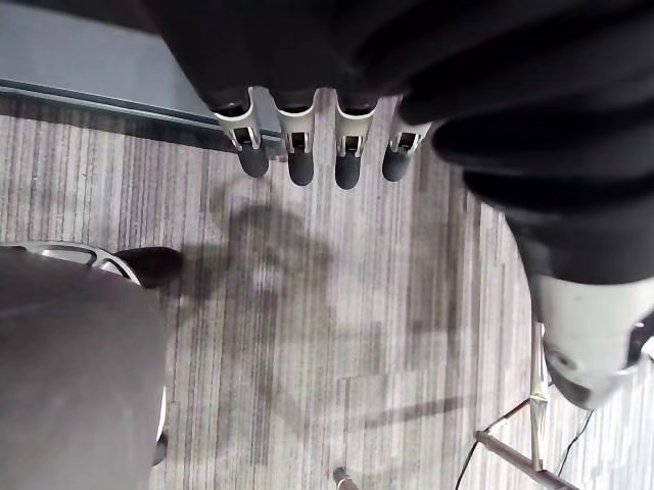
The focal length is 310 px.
In camera coordinates, the striped grey carpet near (308, 338) has a depth of 644 mm.
Checking point (255, 75) against point (190, 303), the farther from the camera turns out to be point (190, 303).
From the viewpoint of this photo, point (144, 142) is 533 mm away.
In terms of distance to the camera, between point (40, 132) and point (520, 440) the larger belongs to point (520, 440).
The distance from the camera to point (25, 461) is 99 mm.
The actual distance between point (190, 303) and the striped grey carpet near (308, 338) is close to 236 mm.
The camera's distance to point (373, 410) comes out to 701 mm.
